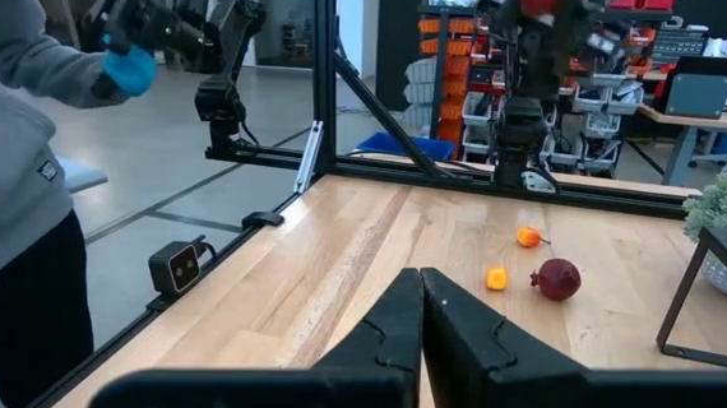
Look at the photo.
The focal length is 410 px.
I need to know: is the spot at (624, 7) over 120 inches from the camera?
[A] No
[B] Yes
A
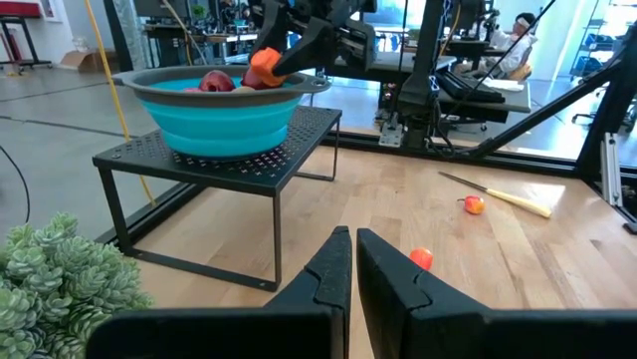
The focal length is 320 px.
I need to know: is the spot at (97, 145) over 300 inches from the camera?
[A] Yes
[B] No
B
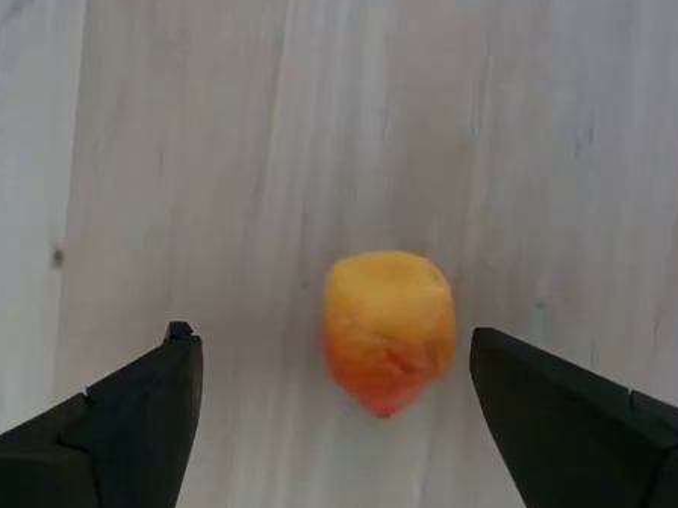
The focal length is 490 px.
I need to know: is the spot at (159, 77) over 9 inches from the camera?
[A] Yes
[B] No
B
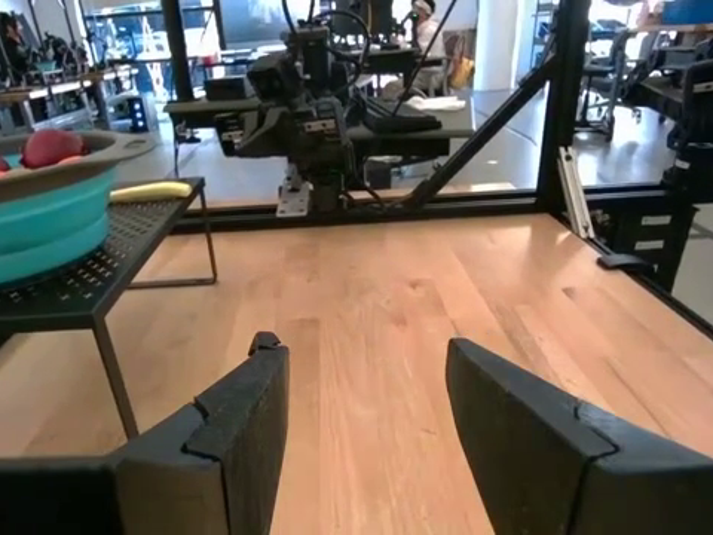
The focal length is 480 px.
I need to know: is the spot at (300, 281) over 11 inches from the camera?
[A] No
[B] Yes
B
